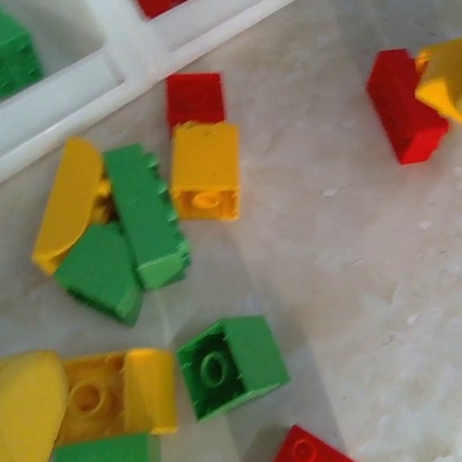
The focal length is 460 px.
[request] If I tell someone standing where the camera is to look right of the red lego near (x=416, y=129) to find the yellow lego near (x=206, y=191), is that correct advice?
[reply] No.
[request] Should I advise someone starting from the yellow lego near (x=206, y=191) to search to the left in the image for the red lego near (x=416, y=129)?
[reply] No.
